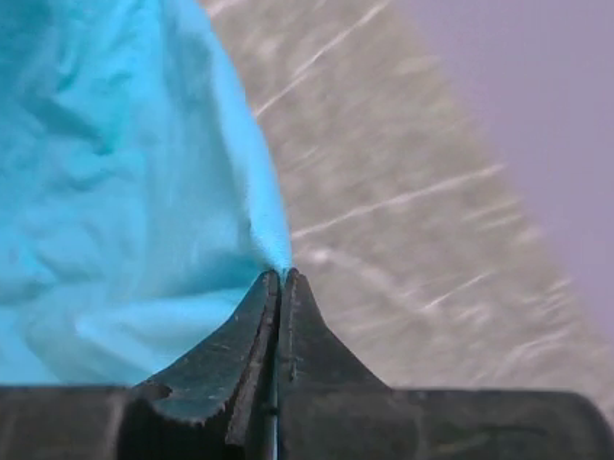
- Of pixel (452, 288) and pixel (174, 54), which lies nearer to the camera?
- Pixel (174, 54)
- Give me the difference in range between pixel (513, 251) and pixel (190, 357), the first being farther. (in cm)
- 58 centimeters
- What's the spatial distance between pixel (534, 174) and pixel (402, 96), in cm?
- 18 centimeters
- Where along the depth axis is pixel (455, 376), counting from the camera, in cm?
- 60 centimeters
